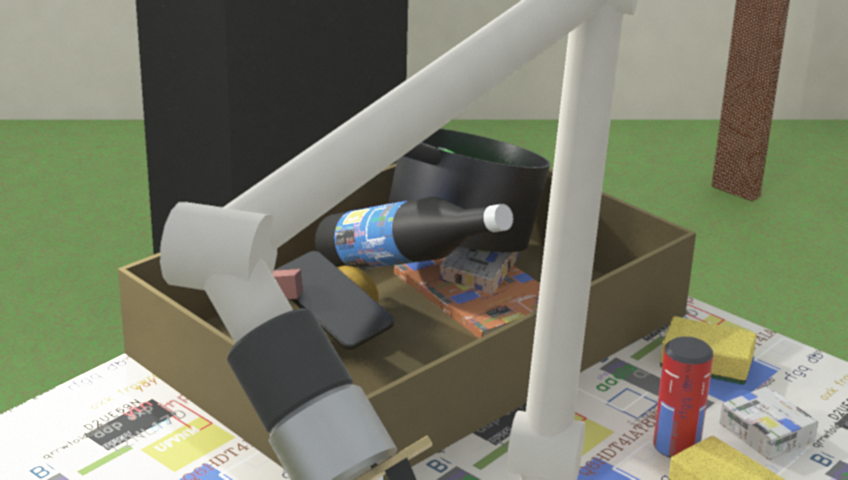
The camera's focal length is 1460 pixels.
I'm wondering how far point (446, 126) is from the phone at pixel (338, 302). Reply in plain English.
Taking depth into account, the phone at pixel (338, 302) and point (446, 126) are 2.83 metres apart.
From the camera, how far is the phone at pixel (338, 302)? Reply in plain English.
Relative to the camera, the phone at pixel (338, 302) sits at a depth of 1.76 metres.
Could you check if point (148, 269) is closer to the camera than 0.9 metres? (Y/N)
N
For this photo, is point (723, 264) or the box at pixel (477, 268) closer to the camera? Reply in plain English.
Out of point (723, 264) and the box at pixel (477, 268), closest to the camera is the box at pixel (477, 268).
